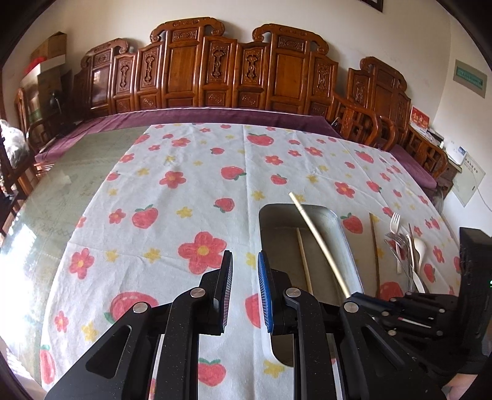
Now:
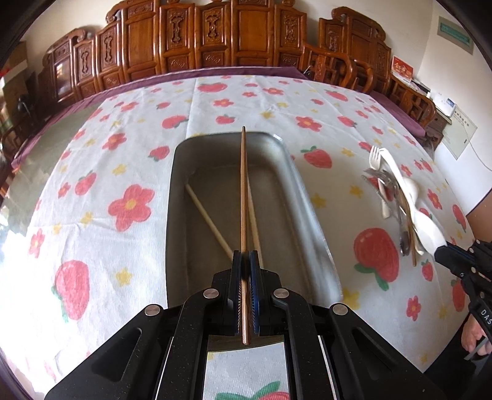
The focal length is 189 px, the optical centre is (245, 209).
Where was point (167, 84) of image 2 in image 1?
[215, 125]
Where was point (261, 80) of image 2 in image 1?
[302, 136]
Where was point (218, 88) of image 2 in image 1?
[265, 141]
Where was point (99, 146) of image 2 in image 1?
[154, 179]
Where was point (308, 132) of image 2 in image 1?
[345, 198]
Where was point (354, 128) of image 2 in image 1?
[379, 193]
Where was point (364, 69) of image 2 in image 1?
[387, 126]
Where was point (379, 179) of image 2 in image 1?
[396, 242]
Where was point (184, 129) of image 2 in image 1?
[244, 184]
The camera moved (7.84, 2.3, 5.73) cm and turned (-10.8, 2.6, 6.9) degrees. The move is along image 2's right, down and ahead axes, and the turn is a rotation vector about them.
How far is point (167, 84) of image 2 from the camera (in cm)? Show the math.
Match in image 1: (215, 125)
Lens distortion: too large to triangulate
Estimated depth ≈ 45.4 cm
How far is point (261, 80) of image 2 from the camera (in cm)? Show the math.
Match in image 1: (302, 136)
Lens distortion: too large to triangulate
Estimated depth ≈ 47.6 cm
